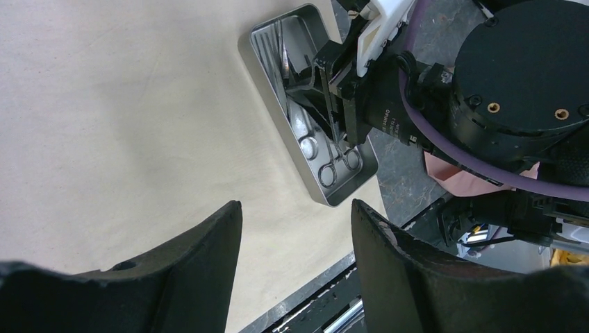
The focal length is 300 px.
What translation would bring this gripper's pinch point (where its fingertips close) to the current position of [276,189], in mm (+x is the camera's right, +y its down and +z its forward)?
(-23, 5, 170)

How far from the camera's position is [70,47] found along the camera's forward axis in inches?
8.58

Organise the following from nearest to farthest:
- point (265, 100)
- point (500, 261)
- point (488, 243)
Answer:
point (265, 100) < point (488, 243) < point (500, 261)

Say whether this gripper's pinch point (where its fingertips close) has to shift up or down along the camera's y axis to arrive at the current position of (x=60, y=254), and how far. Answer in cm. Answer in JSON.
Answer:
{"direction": "down", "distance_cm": 4.7}

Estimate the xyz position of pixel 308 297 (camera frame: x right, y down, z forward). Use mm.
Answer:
(10, 157, 360)

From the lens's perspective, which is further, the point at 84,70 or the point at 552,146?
the point at 84,70

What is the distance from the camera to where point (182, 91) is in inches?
10.28

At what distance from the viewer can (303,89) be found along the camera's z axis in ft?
0.882

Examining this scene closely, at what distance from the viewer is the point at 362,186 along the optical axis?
1.259 feet

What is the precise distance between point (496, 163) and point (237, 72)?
0.743 ft

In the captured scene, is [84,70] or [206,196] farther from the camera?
[206,196]

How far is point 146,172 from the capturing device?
9.88 inches

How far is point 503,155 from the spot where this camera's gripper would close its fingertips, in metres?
0.110

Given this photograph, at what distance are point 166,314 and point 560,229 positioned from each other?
0.498 meters

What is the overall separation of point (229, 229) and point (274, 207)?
0.668ft

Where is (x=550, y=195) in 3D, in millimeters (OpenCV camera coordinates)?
(137, 16, 162)

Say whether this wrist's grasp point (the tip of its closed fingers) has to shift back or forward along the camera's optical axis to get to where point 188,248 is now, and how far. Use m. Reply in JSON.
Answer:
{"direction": "back", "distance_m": 0.064}

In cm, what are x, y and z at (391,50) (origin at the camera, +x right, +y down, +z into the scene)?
(6.4, -8.1, 20.7)

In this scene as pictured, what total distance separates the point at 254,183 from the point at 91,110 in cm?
15.0

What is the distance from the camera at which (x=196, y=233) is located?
9.8cm

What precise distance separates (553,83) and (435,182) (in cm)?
38.7

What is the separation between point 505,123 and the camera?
0.390ft

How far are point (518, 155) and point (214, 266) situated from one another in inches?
6.03

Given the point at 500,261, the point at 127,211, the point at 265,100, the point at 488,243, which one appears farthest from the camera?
the point at 500,261

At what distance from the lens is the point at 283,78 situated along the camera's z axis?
314 mm

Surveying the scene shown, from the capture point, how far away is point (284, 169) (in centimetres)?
32.4

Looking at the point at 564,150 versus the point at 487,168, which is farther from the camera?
the point at 487,168
